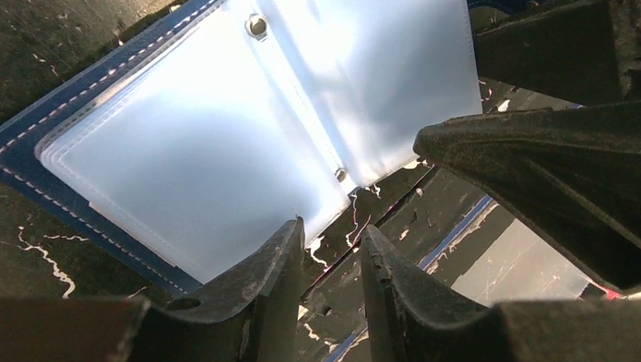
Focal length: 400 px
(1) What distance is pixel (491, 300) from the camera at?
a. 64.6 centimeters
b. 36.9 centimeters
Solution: b
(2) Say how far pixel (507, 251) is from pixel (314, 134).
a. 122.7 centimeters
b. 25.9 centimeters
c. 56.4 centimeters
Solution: b
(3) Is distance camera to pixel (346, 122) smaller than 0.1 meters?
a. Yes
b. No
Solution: b
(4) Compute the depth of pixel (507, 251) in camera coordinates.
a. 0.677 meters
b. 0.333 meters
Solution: b
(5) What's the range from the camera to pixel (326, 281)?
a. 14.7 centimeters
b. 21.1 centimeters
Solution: b
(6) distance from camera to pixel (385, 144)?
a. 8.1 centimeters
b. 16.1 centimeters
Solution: b
